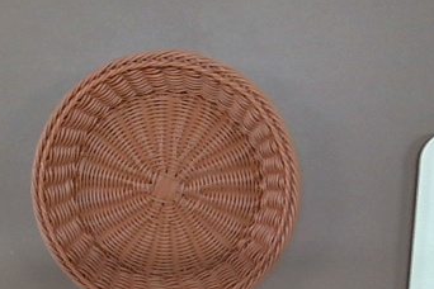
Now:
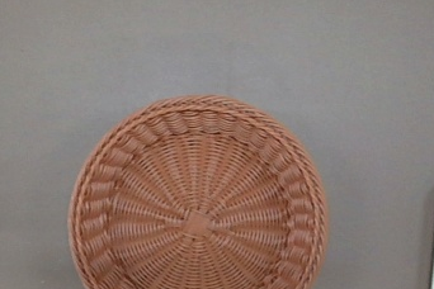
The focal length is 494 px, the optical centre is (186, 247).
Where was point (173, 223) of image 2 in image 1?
[141, 188]
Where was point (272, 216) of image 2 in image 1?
[243, 177]
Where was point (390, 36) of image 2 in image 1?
out of view
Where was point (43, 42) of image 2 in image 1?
[0, 2]
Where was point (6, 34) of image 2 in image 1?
out of view
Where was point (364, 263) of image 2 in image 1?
[342, 224]
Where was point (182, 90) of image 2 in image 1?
[146, 48]
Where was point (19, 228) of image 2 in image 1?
out of view
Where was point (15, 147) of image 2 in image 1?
out of view
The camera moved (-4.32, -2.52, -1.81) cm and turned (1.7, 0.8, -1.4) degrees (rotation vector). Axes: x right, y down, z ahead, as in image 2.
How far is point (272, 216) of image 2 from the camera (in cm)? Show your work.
Same point in image 1: (243, 177)
Lens distortion: small
Corrected for the turn = (243, 177) rotated by (-1.7, -0.8, 1.4) degrees = (237, 193)
Parallax in x = 237 − 272 = -35 px
Pixels from centre = 237 − 186 = 51 px
Depth = (focal length × move right − pixels from centre × move ahead) ÷ parallax = (494 × (-4.32) − 51 × (-1.81)) ÷ (-35) = (-2134.08 − (-92.31)) ÷ (-35) = -2041.77 ÷ (-35) = 58.3 cm
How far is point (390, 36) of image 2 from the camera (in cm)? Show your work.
Same point in image 1: out of view, so can't triangulate
Depth by eye ≈ 57.2 cm
